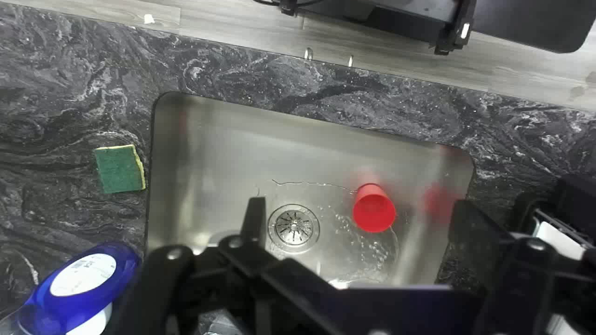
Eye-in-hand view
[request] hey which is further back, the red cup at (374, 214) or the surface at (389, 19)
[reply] the surface at (389, 19)
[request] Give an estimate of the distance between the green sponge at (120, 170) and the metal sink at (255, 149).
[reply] 249 millimetres
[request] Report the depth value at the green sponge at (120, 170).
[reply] 579 millimetres
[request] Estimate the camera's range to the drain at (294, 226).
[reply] 747 millimetres
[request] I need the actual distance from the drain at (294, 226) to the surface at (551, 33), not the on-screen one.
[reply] 552 millimetres
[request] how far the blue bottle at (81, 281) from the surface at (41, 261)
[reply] 234 millimetres
